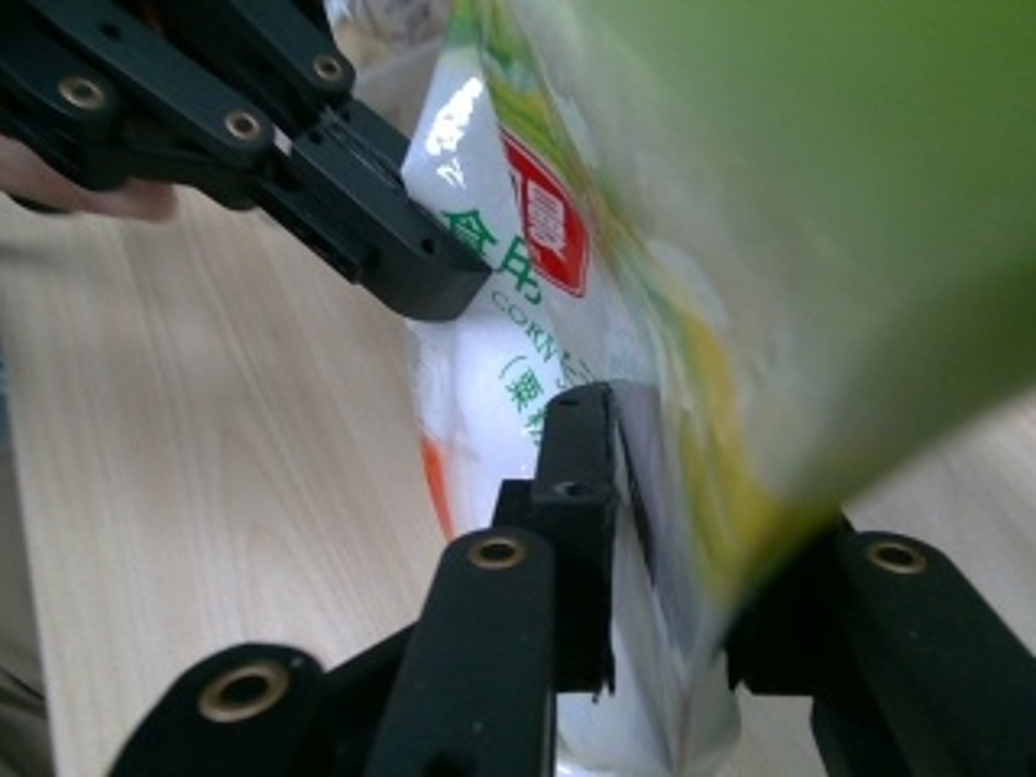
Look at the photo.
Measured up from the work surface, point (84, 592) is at 0 mm.
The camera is 198 mm above the work surface.
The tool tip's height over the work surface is 100 mm.
